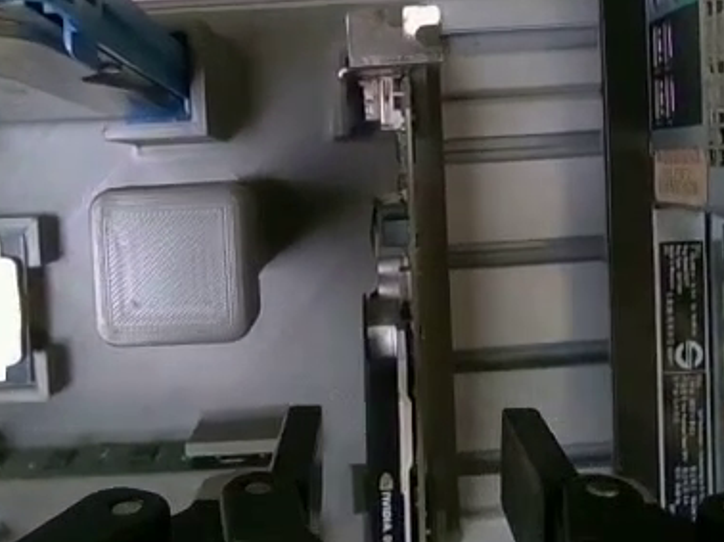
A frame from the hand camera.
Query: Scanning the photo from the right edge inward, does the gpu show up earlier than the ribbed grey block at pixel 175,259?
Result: Yes
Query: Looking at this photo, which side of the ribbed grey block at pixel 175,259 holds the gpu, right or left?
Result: Right
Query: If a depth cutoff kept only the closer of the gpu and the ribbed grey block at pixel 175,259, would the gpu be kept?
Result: No
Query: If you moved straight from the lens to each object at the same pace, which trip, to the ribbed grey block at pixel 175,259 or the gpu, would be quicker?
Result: The ribbed grey block
